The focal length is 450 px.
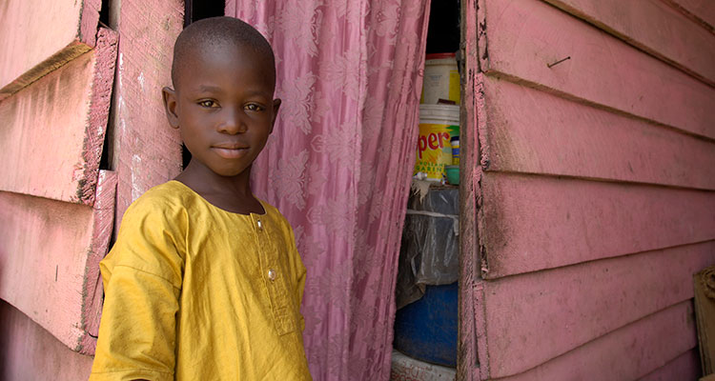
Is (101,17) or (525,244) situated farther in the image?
(525,244)

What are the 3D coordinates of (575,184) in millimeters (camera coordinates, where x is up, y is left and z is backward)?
(26, -901, -1878)

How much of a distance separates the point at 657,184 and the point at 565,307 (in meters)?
1.06

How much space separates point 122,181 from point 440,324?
1532 mm

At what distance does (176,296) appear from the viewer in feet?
2.79

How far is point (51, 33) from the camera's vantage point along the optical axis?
1217 millimetres

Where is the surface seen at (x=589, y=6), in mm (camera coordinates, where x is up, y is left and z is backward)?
(786, -989, -1934)

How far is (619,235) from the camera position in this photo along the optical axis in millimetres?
2104

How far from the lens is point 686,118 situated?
2.65 meters

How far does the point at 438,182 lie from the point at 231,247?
1.38m

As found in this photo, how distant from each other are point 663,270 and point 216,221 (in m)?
2.52

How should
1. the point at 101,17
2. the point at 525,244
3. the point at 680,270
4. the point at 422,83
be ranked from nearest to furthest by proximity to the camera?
the point at 101,17 < the point at 525,244 < the point at 422,83 < the point at 680,270

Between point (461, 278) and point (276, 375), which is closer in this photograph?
point (276, 375)

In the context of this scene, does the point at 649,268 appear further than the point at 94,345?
Yes

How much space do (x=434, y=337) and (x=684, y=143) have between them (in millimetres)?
1918

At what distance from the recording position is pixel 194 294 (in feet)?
2.88

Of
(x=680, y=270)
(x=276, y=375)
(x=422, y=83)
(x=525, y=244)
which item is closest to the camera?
(x=276, y=375)

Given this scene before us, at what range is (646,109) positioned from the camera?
2.31 m

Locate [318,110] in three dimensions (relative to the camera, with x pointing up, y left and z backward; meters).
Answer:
(0.28, 0.14, -1.60)

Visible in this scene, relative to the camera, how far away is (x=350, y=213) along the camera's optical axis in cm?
162

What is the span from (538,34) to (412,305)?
51.2 inches

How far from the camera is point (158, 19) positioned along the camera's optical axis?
1.13 metres

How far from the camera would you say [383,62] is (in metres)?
1.78
